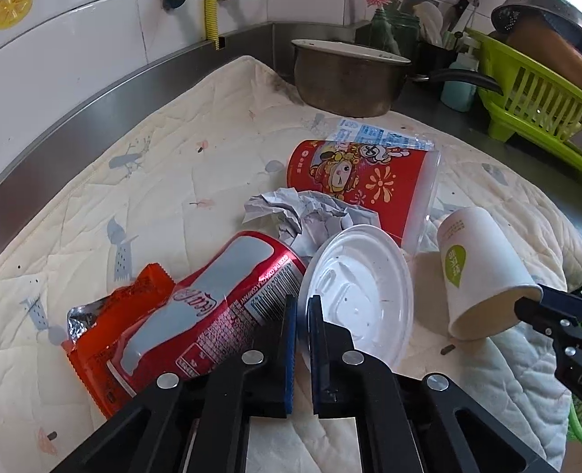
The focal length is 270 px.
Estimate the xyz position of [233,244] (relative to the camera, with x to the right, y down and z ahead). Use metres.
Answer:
(-0.032, 0.004, 0.148)

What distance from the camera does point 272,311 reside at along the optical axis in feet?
0.415

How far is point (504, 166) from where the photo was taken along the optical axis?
0.307 metres

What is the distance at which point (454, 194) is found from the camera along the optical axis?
0.259m

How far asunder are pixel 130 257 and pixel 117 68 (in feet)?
0.702

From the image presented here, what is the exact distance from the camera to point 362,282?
154mm

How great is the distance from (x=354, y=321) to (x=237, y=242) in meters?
0.078

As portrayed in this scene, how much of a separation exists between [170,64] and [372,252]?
0.317 metres

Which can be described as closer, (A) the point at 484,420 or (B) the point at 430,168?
(A) the point at 484,420

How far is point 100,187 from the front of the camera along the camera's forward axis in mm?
231

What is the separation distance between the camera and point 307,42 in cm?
38.0

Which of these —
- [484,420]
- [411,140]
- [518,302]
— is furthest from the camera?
[411,140]

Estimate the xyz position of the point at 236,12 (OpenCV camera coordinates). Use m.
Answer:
(-0.100, -0.387, 0.350)

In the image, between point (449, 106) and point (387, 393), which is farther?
point (449, 106)

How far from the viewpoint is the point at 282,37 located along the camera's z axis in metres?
0.443

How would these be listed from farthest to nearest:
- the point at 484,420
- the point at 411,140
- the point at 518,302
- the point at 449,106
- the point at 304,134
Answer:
the point at 449,106
the point at 304,134
the point at 411,140
the point at 518,302
the point at 484,420

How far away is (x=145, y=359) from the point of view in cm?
9.0

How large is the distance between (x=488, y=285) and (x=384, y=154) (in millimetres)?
112

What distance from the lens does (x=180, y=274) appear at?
20.4 cm

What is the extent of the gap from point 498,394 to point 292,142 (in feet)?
1.084

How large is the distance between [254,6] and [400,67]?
1.018ft

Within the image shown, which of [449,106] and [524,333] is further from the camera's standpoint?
[449,106]

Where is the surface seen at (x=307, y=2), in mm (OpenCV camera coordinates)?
(25, -452, 387)
